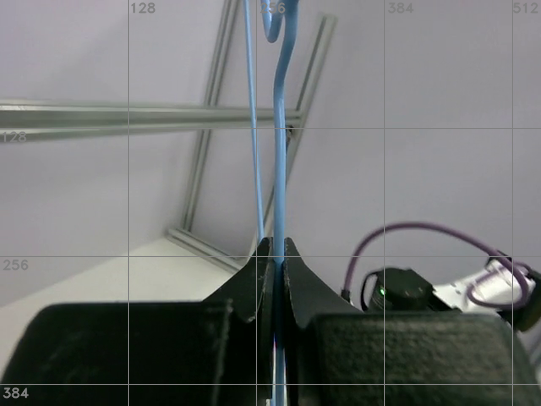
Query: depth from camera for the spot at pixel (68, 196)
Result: 70.7 centimeters
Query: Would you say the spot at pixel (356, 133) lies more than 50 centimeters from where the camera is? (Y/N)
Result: Y
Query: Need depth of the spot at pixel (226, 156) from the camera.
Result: 102.9 centimeters
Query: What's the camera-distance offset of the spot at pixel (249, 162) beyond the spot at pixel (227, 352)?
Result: 95.5 centimeters
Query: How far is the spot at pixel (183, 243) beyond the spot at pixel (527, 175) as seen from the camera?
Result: 37.4 centimeters
